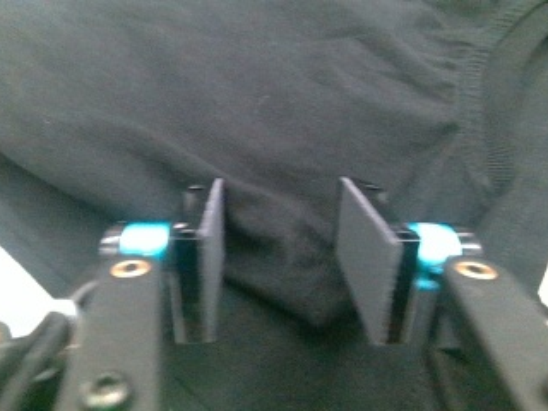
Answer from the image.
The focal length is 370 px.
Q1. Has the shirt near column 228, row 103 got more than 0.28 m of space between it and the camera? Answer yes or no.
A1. No

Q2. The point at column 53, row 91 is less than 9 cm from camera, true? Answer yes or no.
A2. No

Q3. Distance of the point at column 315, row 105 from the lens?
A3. 13 cm

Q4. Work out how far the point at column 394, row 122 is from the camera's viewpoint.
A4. 13 cm

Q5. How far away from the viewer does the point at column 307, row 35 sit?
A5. 16 cm

